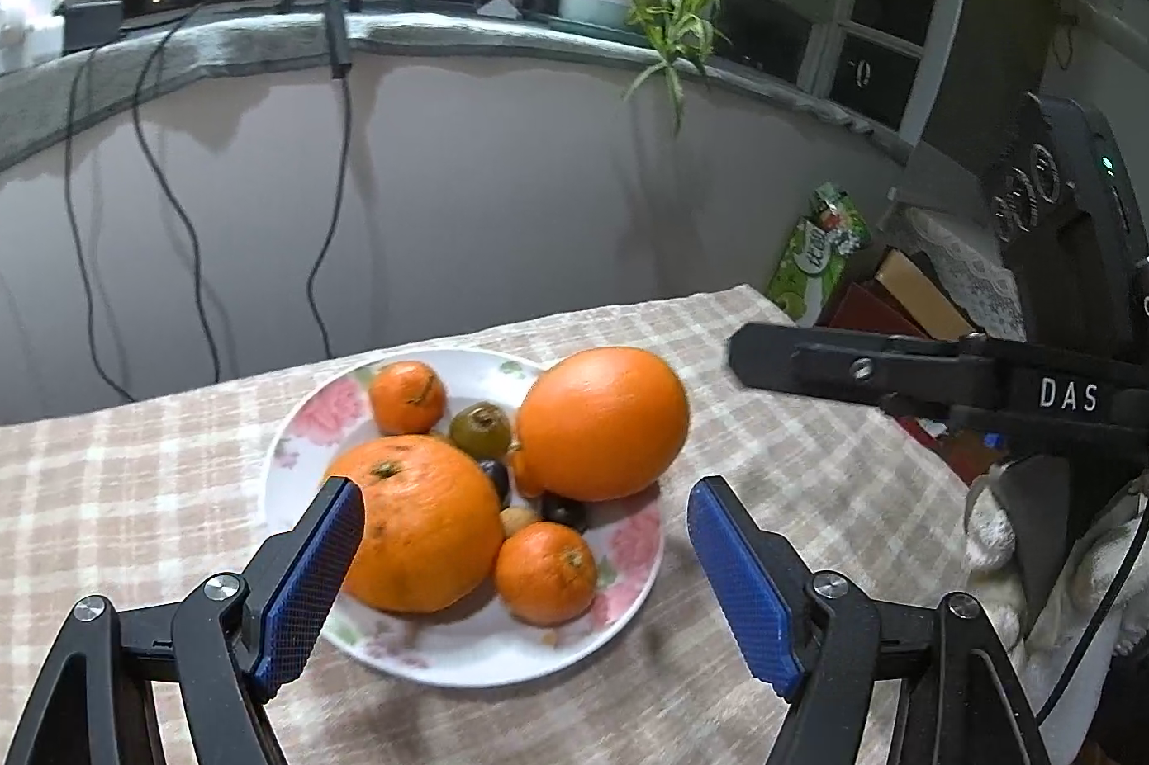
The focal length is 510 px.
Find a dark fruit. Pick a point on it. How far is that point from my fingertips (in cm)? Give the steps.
Where the fingertips would meet: at (525, 480), depth: about 13.1 cm
Dark fruit: at (557, 508), depth: about 21.9 cm
Forward = object depth - fingertip depth = 21.9 - 13.1 = 8.8 cm
Right of the fingertips: about 1.4 cm
Down from the fingertips: about 3.7 cm
Total distance = sqrt(forward^2 + right^2 + down^2) = sqrt(8.8^2 + 1.4^2 + 3.7^2) = 9.6 cm
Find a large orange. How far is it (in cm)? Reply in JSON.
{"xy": [602, 423], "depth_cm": 19.3}
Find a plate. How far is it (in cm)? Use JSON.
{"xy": [469, 646], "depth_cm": 16.6}
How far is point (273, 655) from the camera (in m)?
0.063
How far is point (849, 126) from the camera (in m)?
0.680
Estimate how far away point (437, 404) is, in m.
0.239
